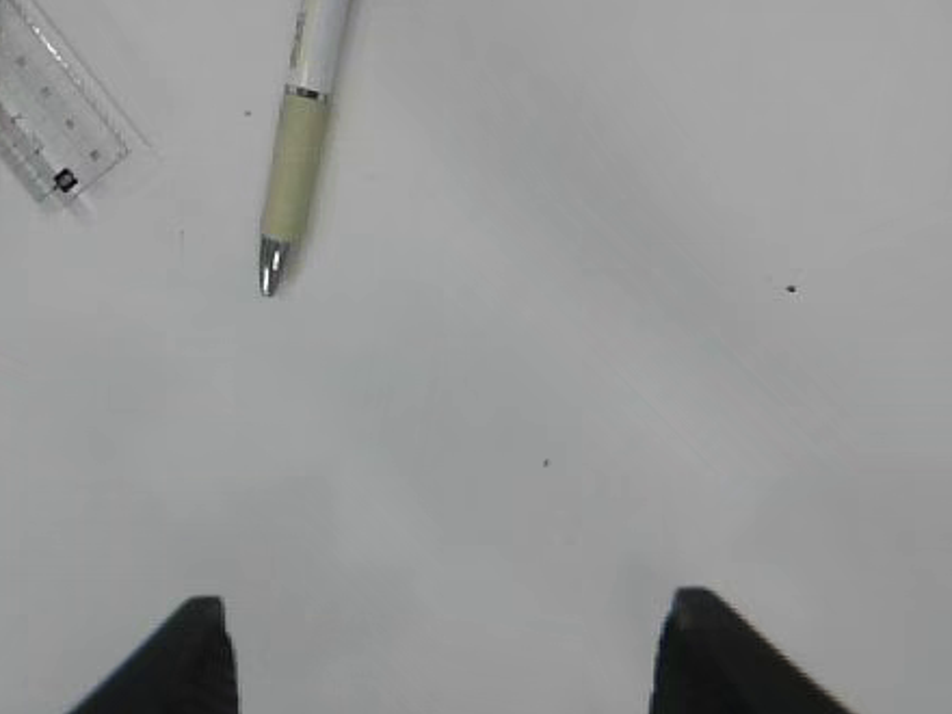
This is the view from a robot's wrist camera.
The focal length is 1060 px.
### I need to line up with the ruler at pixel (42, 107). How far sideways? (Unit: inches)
left 4.1 inches

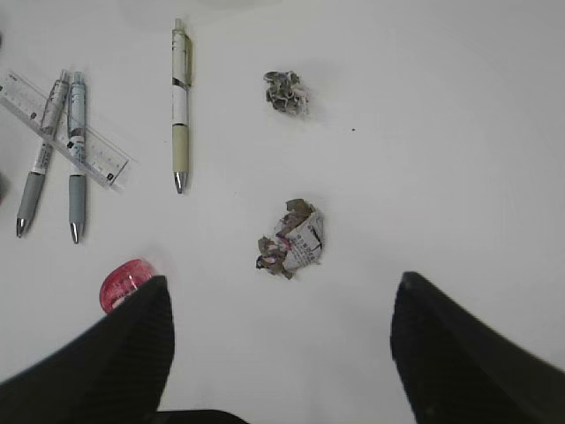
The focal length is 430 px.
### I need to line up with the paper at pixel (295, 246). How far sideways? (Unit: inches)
right 0.5 inches

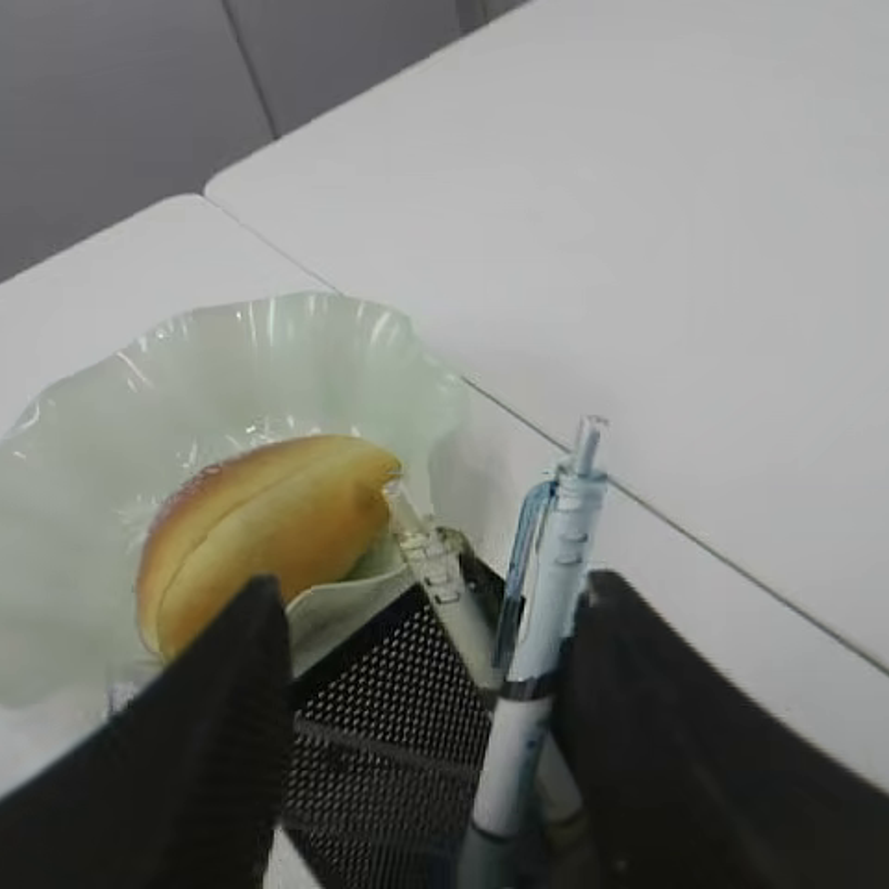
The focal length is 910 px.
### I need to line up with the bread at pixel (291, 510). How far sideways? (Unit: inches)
left 1.7 inches

